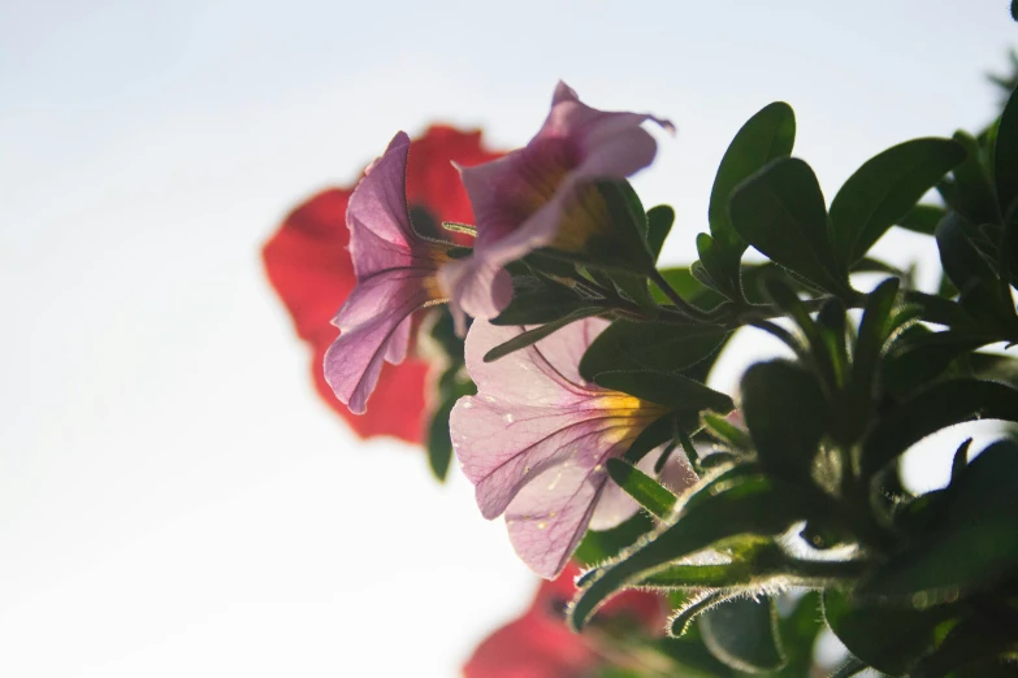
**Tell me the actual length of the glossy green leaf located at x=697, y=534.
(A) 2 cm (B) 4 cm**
A

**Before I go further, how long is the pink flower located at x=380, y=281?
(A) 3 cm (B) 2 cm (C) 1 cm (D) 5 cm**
A

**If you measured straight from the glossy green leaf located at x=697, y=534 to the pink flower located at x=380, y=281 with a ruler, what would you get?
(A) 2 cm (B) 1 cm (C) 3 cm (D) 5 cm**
D

